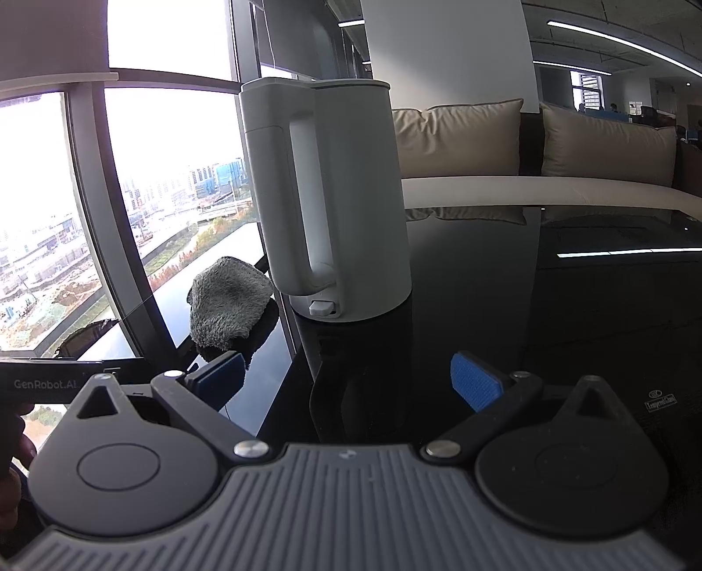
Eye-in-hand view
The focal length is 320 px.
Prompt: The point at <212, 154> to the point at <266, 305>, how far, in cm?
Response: around 201.2 centimetres

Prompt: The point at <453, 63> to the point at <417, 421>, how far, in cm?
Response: around 197.3 centimetres

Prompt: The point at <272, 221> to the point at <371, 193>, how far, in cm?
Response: around 10.4 centimetres

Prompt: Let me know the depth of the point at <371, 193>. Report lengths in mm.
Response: around 301 millimetres

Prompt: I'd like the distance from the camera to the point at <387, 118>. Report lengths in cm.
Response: around 29.1 centimetres

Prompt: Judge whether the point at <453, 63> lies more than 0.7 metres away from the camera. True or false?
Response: true

